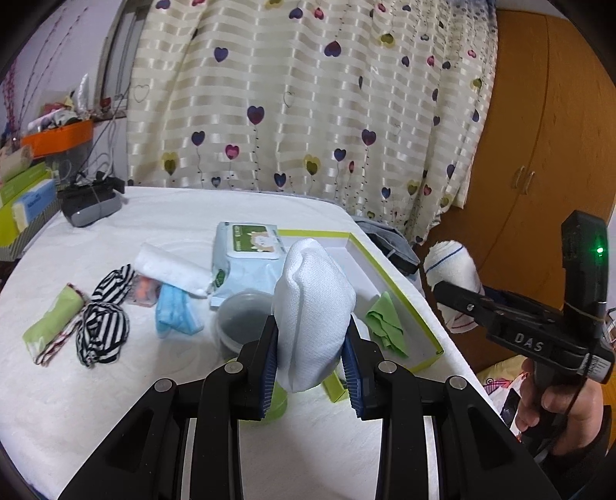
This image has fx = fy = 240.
how wide would u say the pale bundled sock at 313,294 is
a. 66 millimeters b. 126 millimeters c. 18 millimeters d. 35 millimeters
d.
Which lies at a shorter distance from the camera: the green towel at 381,318 or the pale bundled sock at 313,294?
a. the green towel b. the pale bundled sock
b.
